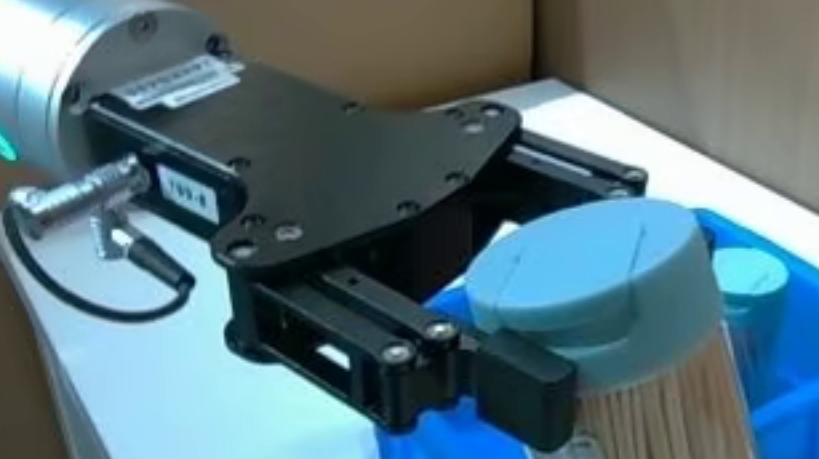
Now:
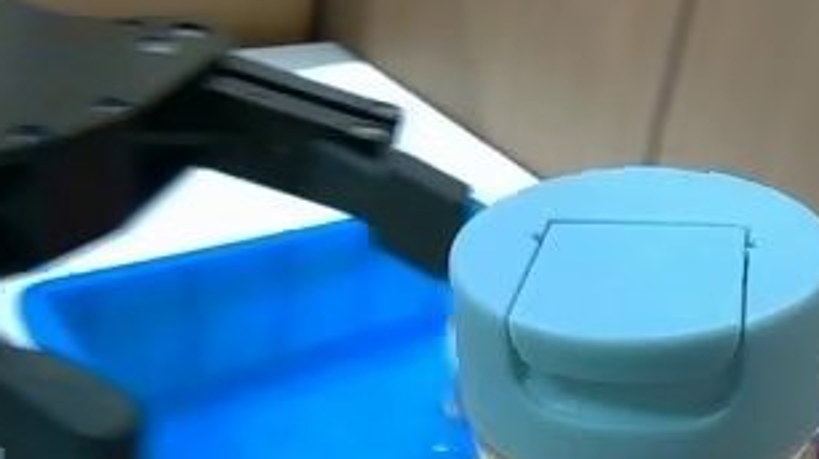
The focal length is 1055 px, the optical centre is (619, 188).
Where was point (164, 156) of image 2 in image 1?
[486, 212]
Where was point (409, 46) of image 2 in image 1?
[624, 73]
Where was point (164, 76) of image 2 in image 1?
[483, 152]
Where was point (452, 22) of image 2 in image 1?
[661, 47]
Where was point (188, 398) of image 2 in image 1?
hidden
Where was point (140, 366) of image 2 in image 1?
hidden
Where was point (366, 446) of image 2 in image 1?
hidden
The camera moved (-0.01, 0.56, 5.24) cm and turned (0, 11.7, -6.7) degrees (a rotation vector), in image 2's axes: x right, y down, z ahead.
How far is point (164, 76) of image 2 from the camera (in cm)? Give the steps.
Match in image 1: (483, 152)
Lens distortion: small
Corrected for the turn = (483, 152) rotated by (0, -11.7, 6.7) degrees = (261, 121)
Disparity in x = 261 - 164 = 97 px
Pixels from centre = 261 - 619 = -358 px
Depth = (focal length * move right - pixels from centre * move ahead) / disparity = (1055 * (-0.01) - (-358) * 5.24) / 97 = (-10.55 - (-1875.92)) / 97 = 1865.37 / 97 = 19.2 cm
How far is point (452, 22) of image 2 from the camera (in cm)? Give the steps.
Match in image 1: (661, 47)
Lens distortion: small
Corrected for the turn = (661, 47) rotated by (0, -11.7, 6.7) degrees = (461, 39)
Disparity in y = 39 - 22 = 17 px
Pixels from centre = 39 - 188 = -149 px
Depth = (focal length * move down - pixels from centre * move ahead) / disparity = (1055 * 0.56 - (-149) * 5.24) / 17 = (590.8 - (-780.76)) / 17 = 1371.56 / 17 = 80.7 cm
